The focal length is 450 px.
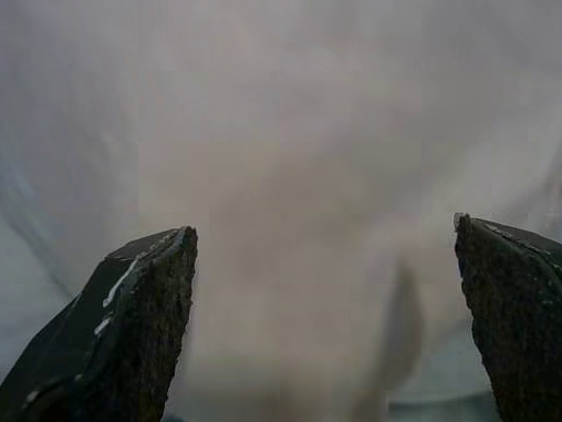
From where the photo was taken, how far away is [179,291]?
0.099m

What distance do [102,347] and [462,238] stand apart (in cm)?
8.1

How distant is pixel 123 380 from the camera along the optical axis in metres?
0.069

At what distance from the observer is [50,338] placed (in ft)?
0.220

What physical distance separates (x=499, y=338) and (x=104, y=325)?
0.072 m

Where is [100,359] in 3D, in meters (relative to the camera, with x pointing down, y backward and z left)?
(0.020, -0.063, 0.025)

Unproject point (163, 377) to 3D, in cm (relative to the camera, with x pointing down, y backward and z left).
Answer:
(3.2, -8.8, 2.3)

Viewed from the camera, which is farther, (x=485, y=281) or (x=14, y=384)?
(x=485, y=281)

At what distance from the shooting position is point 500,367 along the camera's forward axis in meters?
0.087

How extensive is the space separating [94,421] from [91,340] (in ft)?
0.035

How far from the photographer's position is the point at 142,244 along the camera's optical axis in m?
0.092

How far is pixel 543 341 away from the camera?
7.3cm

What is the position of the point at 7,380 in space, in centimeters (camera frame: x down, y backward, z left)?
(2.3, -6.2, 3.7)

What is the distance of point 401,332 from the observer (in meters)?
0.148

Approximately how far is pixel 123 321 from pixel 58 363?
1.0cm

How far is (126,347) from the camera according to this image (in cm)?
7.0

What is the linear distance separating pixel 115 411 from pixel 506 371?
69 millimetres

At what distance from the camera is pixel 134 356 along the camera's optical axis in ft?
0.239
